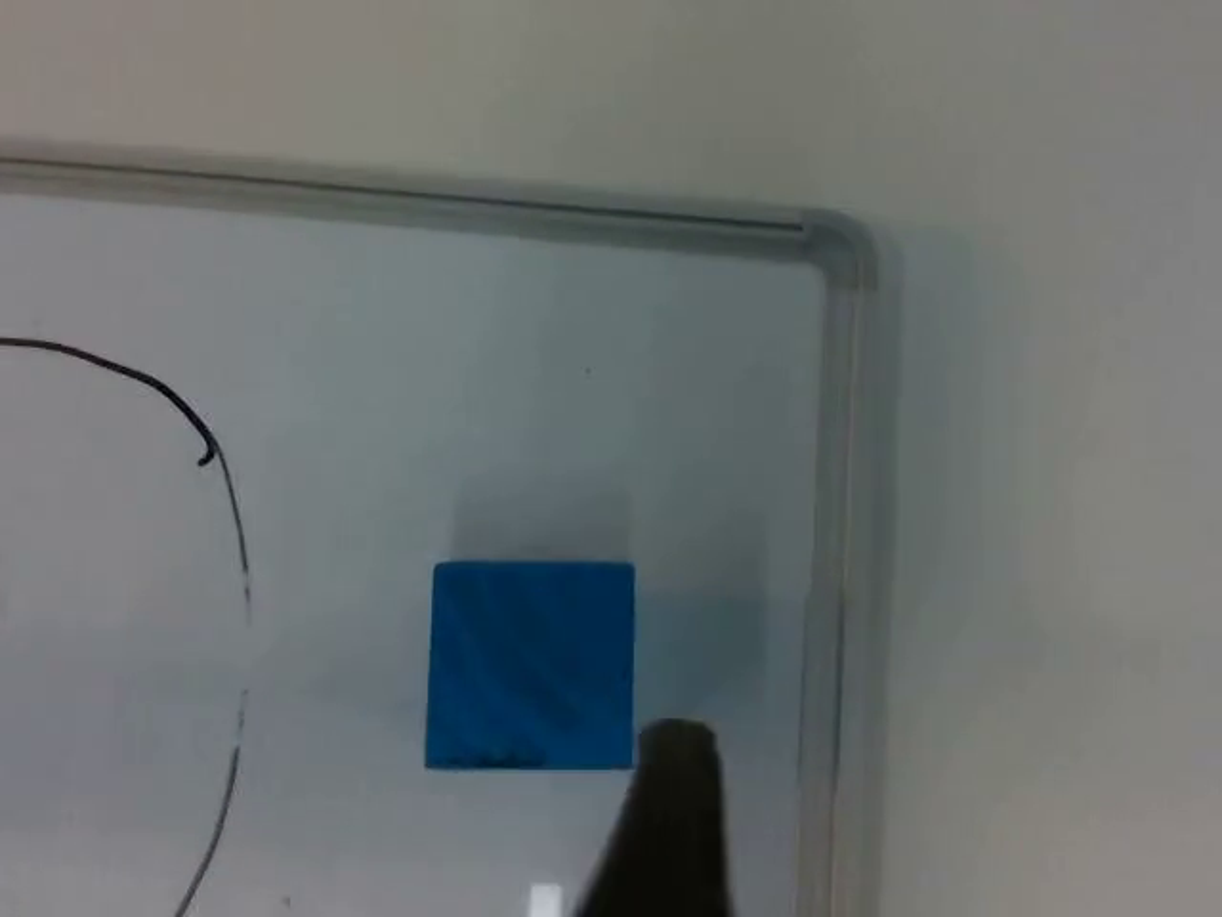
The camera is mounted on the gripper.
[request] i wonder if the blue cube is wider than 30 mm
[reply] yep
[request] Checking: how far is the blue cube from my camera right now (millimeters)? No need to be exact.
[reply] 277 mm
